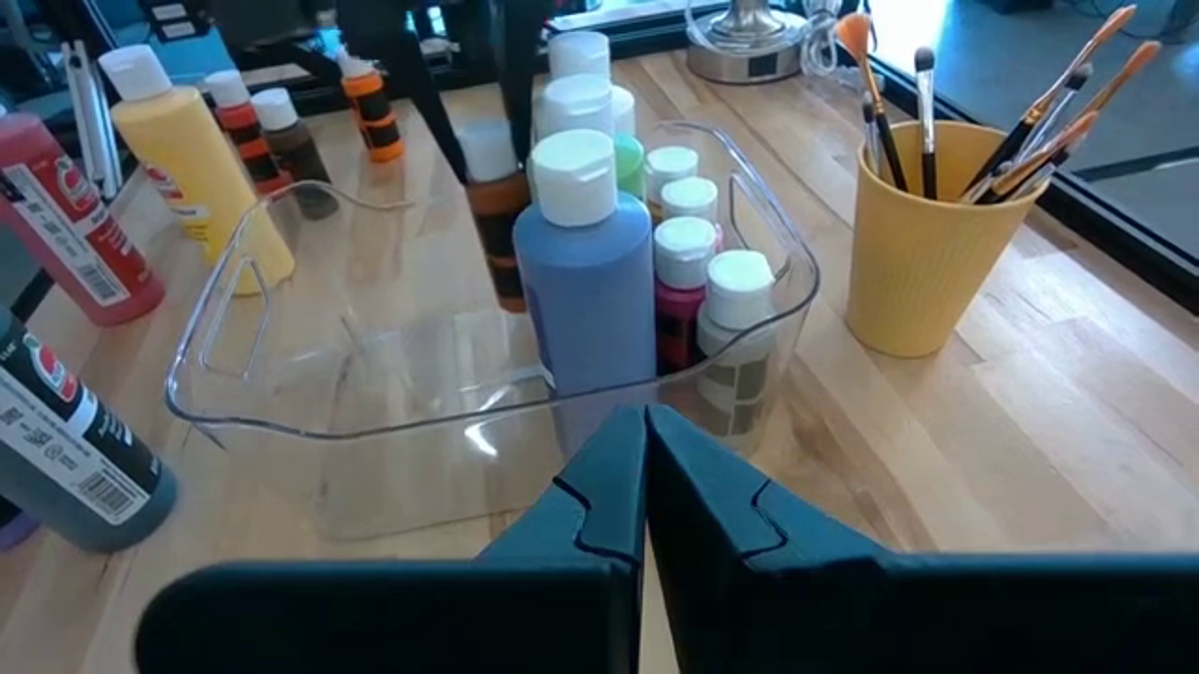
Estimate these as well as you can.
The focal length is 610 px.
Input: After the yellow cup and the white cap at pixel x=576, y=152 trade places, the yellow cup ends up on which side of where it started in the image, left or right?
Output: left
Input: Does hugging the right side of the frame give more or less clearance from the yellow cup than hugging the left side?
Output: less
